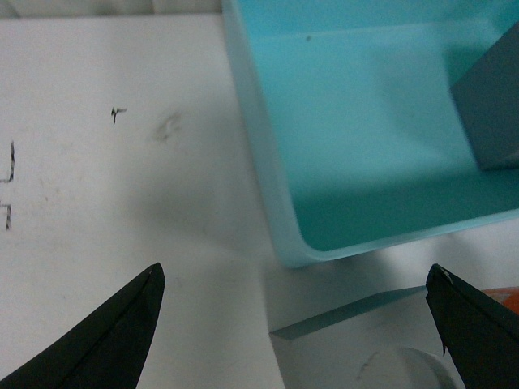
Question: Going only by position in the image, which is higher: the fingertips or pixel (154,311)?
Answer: the fingertips

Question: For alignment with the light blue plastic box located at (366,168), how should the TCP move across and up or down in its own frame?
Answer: 84 mm right and 47 mm down

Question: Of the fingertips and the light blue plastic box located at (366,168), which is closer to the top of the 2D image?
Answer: the light blue plastic box located at (366,168)

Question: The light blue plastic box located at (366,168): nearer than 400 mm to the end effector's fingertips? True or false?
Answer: true

